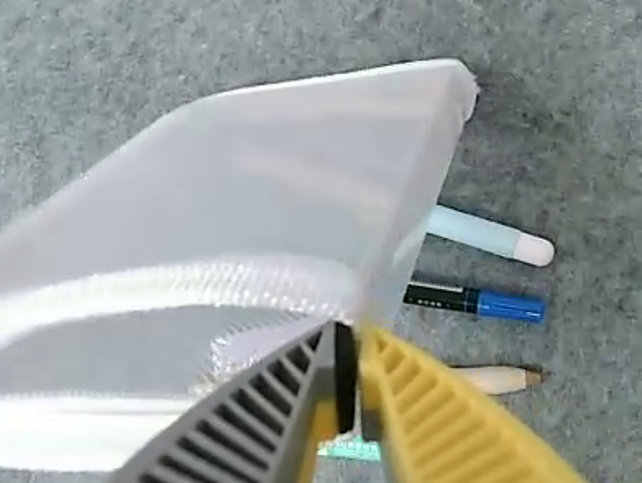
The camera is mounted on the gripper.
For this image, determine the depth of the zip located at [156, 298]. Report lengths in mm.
136
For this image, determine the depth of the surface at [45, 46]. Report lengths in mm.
375
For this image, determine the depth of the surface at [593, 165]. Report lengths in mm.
292
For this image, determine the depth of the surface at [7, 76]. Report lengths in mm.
379
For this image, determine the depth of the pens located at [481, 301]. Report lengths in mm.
290
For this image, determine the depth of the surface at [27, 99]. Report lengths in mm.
374
